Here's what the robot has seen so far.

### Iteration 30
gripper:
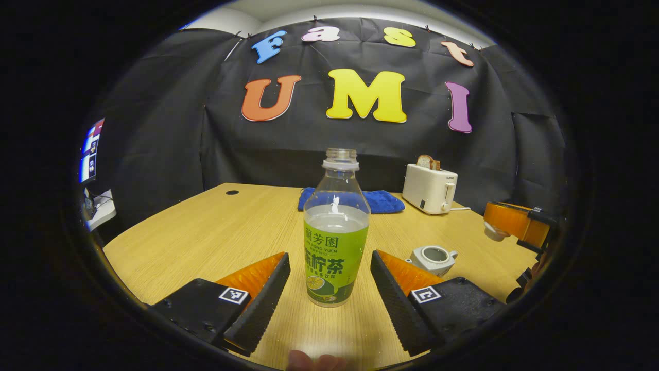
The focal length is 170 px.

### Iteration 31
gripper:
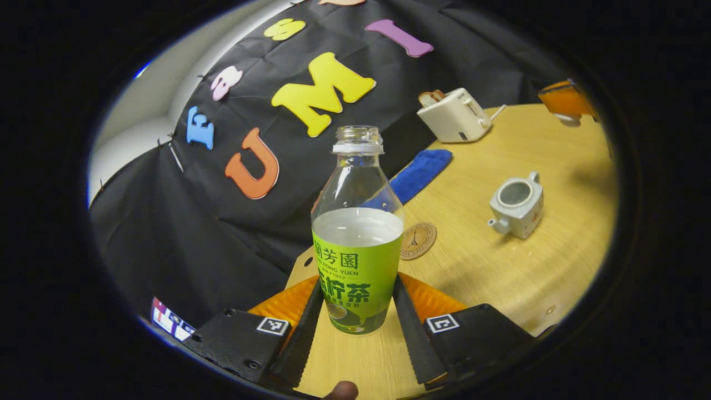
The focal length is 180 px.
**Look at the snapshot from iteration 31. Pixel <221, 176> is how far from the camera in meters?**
That's 0.689 m.

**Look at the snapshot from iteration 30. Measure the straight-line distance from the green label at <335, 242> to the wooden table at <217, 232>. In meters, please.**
Straight line: 0.315 m.

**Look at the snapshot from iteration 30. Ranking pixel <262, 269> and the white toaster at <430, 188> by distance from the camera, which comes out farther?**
The white toaster at <430, 188> lies farther out.

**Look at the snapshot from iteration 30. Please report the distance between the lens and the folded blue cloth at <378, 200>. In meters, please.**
0.535 m from the camera.

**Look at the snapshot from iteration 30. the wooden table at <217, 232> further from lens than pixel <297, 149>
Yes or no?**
No

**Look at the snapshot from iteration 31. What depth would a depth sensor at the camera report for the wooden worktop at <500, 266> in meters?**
That's 0.145 m.

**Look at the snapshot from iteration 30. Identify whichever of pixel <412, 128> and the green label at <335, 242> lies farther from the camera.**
Pixel <412, 128> is deeper.

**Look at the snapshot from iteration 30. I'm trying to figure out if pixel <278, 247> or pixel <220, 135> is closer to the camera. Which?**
Pixel <278, 247> is in front.

